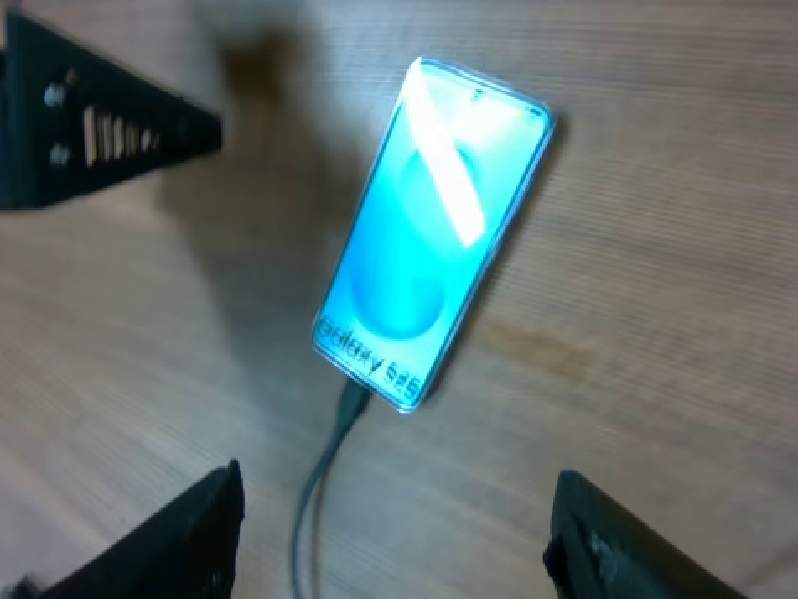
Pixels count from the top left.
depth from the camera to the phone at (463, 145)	22.7 centimetres
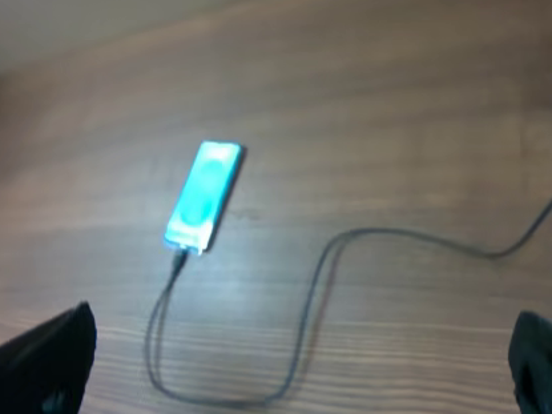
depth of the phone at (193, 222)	54.3 centimetres
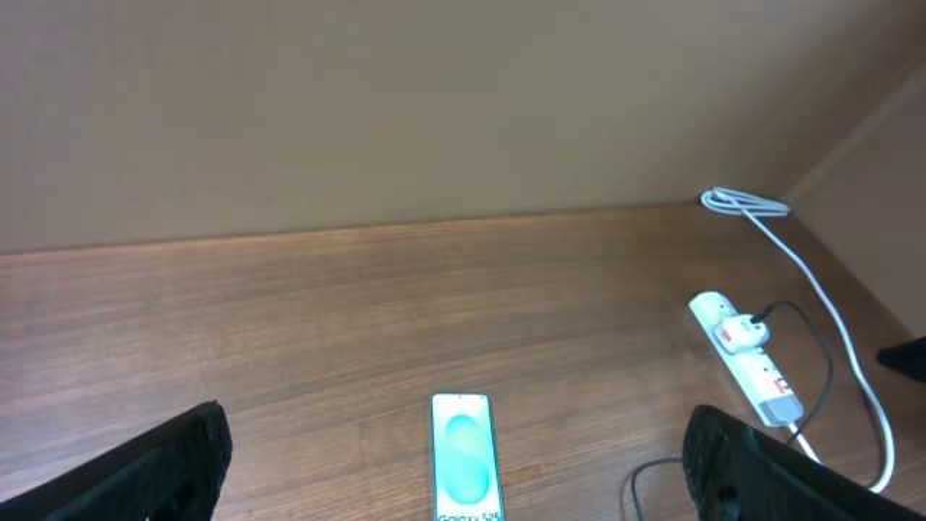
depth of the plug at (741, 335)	64.8 centimetres
